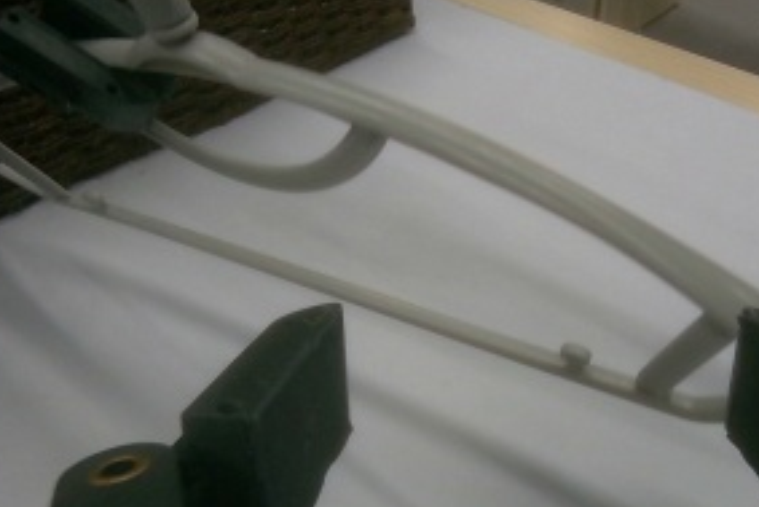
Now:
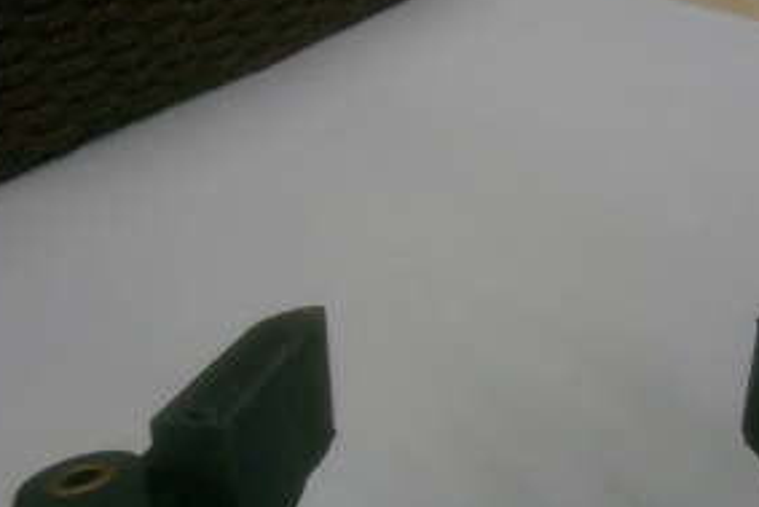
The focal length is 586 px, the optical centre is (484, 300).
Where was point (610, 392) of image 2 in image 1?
[531, 497]
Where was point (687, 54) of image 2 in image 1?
[639, 129]
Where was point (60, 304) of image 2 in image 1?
[4, 383]
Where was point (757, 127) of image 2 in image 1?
[697, 213]
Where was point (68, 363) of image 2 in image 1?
[9, 450]
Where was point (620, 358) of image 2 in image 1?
[544, 460]
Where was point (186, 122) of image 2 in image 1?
[143, 181]
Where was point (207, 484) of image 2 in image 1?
on the gripper
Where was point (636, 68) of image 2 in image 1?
[589, 142]
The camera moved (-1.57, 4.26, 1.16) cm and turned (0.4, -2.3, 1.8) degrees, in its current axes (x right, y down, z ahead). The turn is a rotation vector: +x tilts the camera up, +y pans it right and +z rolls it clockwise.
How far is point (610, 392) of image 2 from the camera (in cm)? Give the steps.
Match in image 1: (531, 497)
Lens distortion: small
With the camera's turn undone = (531, 497) rotated by (-0.4, 2.3, -1.8) degrees = (561, 500)
Parallax in y = 500 - 392 = 108 px
Pixels from centre = 500 - 300 = 200 px
Depth = (focal length * move down - pixels from centre * move ahead) / parallax = (586 * 4.26 - 200 * 1.16) / 108 = (2496.36 - 232) / 108 = 2264.36 / 108 = 21.0 cm
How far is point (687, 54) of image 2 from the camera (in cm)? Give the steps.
Match in image 1: (639, 129)
Lens distortion: small
With the camera's turn undone = (639, 129) rotated by (-0.4, 2.3, -1.8) degrees = (659, 126)
Parallax in y = 126 - 54 = 72 px
Pixels from centre = 126 - 300 = -174 px
Depth = (focal length * move down - pixels from centre * move ahead) / parallax = (586 * 4.26 - (-174) * 1.16) / 72 = (2496.36 - (-201.84)) / 72 = 2698.2 / 72 = 37.5 cm
